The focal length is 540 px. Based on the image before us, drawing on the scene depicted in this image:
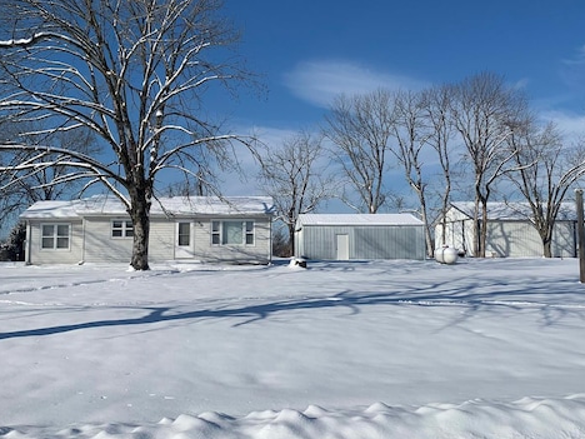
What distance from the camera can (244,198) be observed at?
29091 mm

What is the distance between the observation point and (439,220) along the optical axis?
44.3 meters

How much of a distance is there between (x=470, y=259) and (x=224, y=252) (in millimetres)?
15312

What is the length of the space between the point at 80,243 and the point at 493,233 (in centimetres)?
2725

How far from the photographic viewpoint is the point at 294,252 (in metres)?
40.2

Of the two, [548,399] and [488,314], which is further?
[488,314]

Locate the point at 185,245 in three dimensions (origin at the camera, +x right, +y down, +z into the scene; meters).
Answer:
(-5.15, 1.26, 26.38)

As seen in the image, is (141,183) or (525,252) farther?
(525,252)

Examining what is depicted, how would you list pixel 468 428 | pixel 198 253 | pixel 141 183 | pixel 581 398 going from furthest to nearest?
pixel 198 253 → pixel 141 183 → pixel 581 398 → pixel 468 428

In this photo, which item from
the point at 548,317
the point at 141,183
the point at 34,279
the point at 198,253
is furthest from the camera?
the point at 198,253

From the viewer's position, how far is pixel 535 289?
1255cm

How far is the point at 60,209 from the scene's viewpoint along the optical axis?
88.8ft

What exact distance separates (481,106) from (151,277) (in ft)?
89.7

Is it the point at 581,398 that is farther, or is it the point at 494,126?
the point at 494,126

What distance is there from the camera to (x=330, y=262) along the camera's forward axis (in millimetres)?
29058

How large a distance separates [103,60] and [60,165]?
367 centimetres

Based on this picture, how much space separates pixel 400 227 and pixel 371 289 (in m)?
19.7

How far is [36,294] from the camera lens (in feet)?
38.5

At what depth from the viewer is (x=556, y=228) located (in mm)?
38395

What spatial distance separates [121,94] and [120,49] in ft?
5.17

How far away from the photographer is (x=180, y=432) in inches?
127

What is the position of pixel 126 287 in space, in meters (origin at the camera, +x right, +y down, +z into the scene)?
(-4.06, 1.66, 13.49)

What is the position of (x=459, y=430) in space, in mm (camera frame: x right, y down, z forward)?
(996, 1259, 3226)
